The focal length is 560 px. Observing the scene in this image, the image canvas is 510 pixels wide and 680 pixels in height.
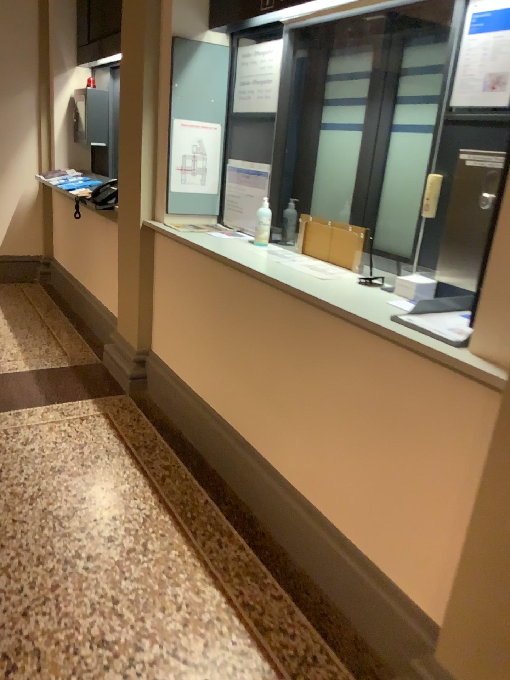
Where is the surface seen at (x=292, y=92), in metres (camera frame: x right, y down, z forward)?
(0.18, -1.13, 2.64)

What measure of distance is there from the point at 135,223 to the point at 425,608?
2354 mm

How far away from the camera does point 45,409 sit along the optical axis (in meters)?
3.02

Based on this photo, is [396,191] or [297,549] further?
[396,191]

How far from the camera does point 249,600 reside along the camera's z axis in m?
1.85

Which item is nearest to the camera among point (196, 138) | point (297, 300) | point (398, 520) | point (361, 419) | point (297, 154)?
point (398, 520)

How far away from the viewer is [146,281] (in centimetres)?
318

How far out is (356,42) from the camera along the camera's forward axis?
2311 mm

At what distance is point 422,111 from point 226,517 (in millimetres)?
1735

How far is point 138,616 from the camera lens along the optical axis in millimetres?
1754

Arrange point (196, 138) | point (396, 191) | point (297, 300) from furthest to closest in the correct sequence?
point (196, 138) > point (396, 191) > point (297, 300)

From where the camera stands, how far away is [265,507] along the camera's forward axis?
220 centimetres

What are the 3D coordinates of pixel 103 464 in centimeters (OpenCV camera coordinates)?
(-68, 60, 255)

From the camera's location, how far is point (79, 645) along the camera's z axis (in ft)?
5.36

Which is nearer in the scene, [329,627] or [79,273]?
[329,627]

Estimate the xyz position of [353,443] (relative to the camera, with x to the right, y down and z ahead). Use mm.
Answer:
(316, 354, 1790)

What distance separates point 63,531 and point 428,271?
1.62 meters

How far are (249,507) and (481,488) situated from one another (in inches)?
47.4

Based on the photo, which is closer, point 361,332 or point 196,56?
point 361,332

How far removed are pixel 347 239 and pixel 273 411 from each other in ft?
2.46

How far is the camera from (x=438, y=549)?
1507 mm

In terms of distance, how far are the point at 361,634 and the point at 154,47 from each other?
2.78 m

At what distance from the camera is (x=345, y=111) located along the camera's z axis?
241 centimetres
